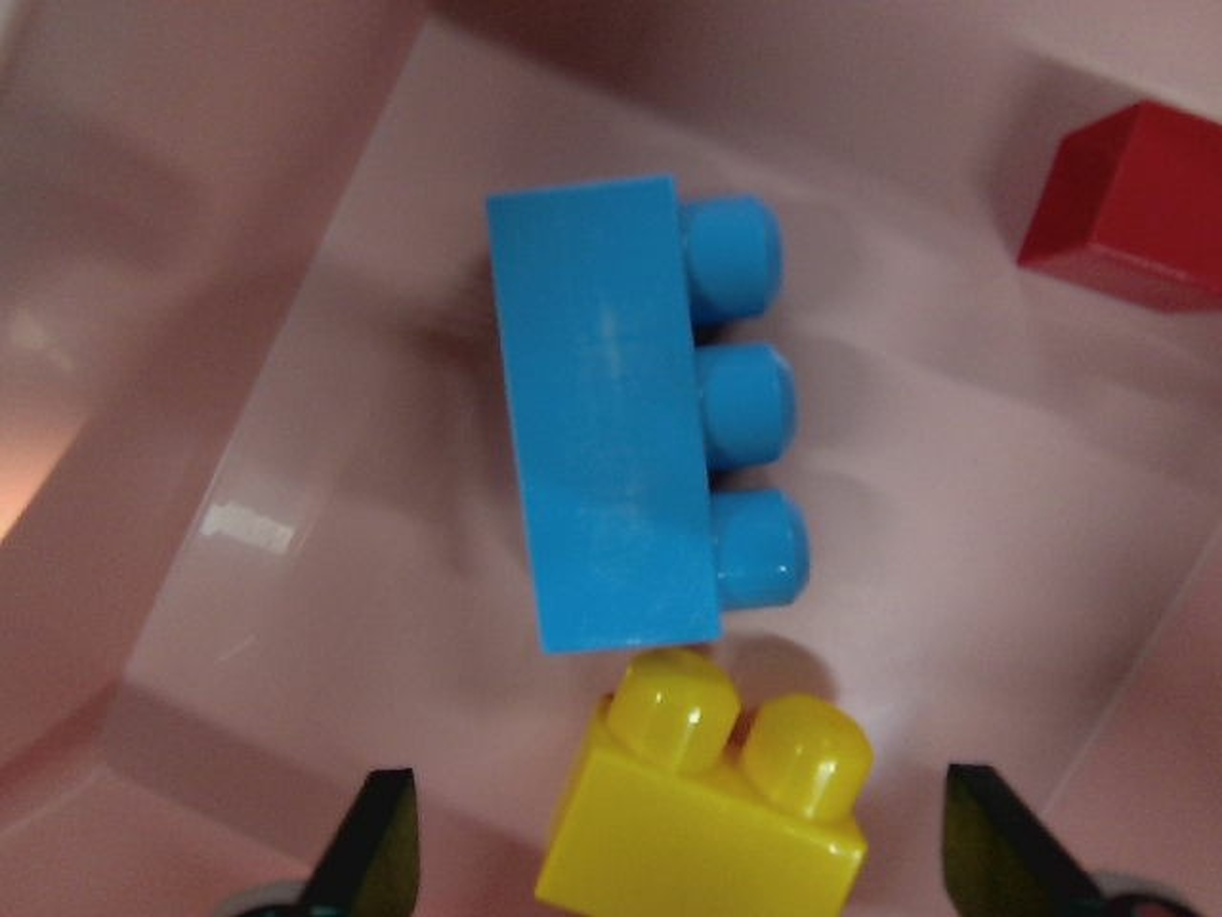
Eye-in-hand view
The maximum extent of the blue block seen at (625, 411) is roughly 0.100 m.
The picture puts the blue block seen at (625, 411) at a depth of 0.192 m.
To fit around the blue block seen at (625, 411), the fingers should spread 0.063 m.
